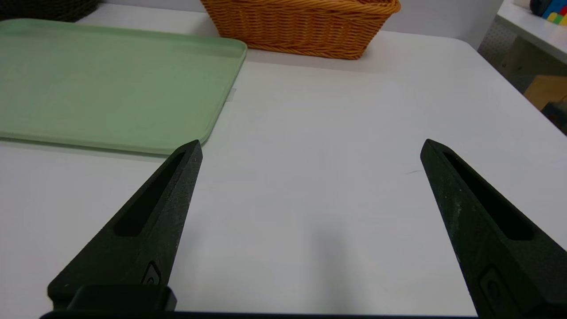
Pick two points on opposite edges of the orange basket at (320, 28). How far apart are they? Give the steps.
Physical span ≈ 23.8 cm
Edges: (217, 29), (379, 29)
Span in the image = 379 - 217 = 162 px
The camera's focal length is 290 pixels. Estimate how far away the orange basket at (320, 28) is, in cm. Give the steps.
Distance from the camera = focal length * physical span / span in the image = 290 * 23.8 / 162 = 42.6 cm
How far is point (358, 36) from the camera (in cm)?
41.1
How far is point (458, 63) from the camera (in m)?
0.47
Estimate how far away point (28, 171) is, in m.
0.24
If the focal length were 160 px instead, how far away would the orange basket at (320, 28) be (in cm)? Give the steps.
Distance from the camera = focal length * physical span / span in the image = 160 * 23.8 / 162 = 23.5 cm
